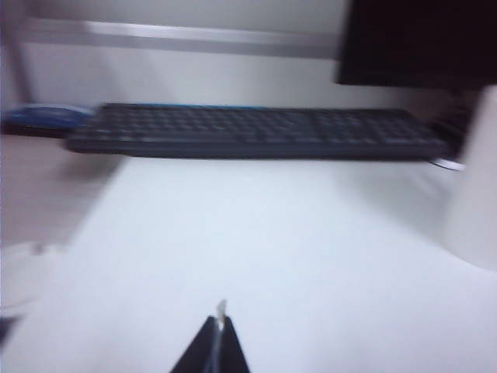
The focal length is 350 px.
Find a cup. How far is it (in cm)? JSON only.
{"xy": [474, 203], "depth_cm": 26.2}
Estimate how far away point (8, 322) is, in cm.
26.0
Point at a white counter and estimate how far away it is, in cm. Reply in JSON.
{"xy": [256, 241], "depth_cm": 28.8}
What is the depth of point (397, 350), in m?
0.21
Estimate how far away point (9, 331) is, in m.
0.25
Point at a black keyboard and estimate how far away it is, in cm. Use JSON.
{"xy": [256, 131], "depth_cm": 42.4}
